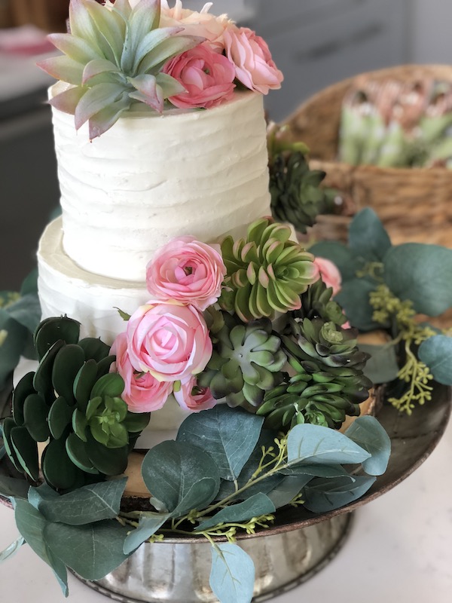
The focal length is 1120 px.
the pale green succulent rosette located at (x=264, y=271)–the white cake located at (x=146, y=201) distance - 9 centimeters
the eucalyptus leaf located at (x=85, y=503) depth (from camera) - 70 centimeters
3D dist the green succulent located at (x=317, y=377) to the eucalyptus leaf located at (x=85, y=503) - 17 centimeters
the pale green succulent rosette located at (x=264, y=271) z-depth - 72 centimeters
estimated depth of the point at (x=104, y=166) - 72 centimeters
